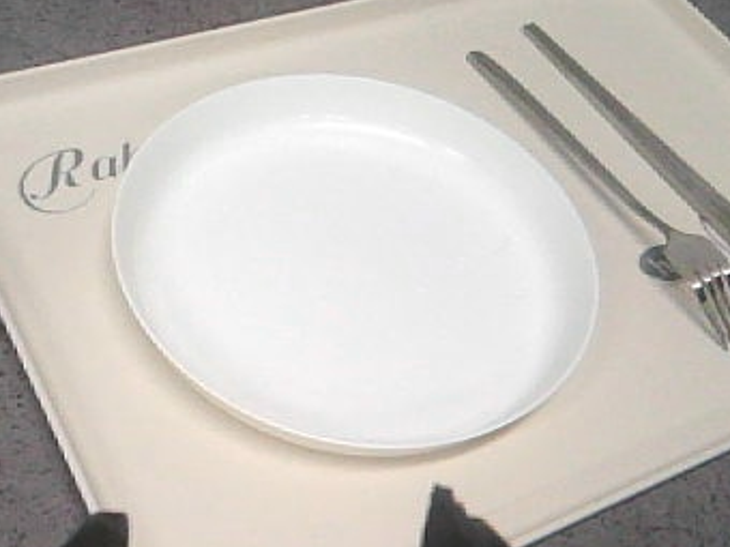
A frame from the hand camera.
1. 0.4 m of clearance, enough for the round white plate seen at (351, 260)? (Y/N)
Y
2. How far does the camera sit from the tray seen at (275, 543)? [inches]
Around 13.2 in
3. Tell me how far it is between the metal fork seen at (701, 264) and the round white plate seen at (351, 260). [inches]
Around 5.7 in
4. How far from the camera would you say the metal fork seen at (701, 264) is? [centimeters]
Around 42.7 cm
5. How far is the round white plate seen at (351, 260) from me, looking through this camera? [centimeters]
Around 40.6 cm
